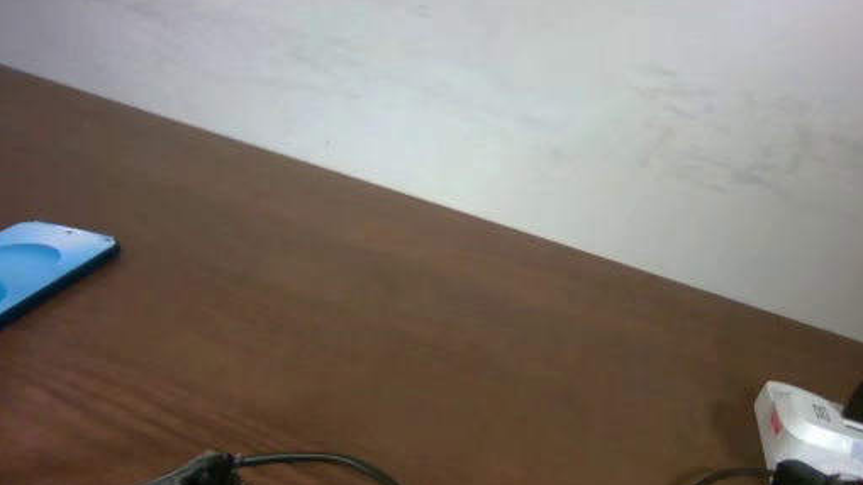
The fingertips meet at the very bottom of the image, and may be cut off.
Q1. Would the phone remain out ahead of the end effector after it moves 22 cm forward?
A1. Yes.

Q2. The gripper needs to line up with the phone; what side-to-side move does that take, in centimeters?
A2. For the phone: 32.9 cm left.

